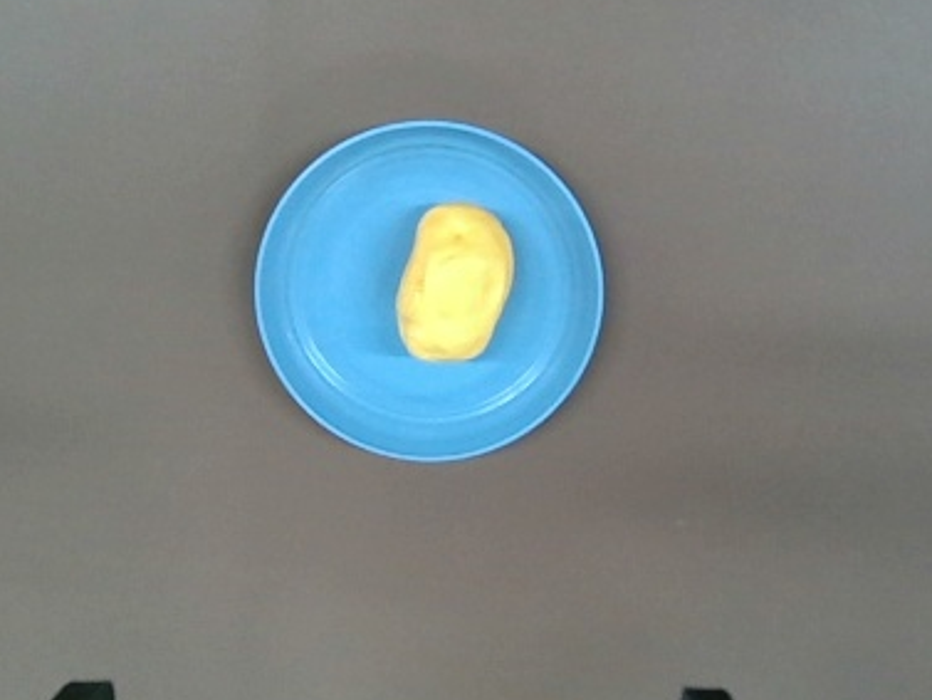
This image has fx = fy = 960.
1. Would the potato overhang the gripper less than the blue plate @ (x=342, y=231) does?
yes
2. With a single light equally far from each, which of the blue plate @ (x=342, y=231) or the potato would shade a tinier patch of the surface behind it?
the potato
